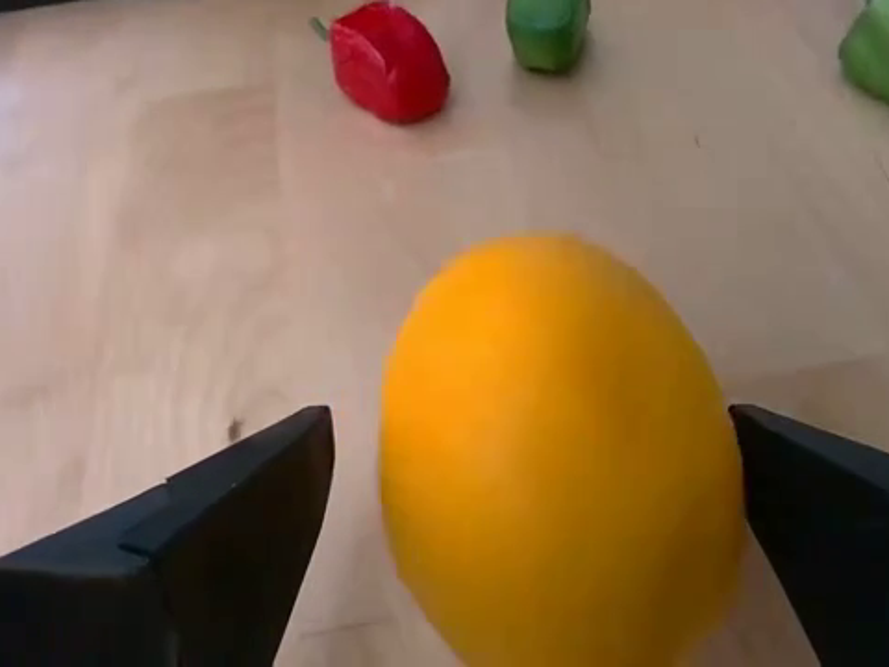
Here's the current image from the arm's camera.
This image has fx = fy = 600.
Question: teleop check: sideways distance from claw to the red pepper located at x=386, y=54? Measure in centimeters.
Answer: left: 3.5

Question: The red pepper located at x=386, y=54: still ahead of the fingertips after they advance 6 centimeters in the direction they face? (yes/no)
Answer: Yes.

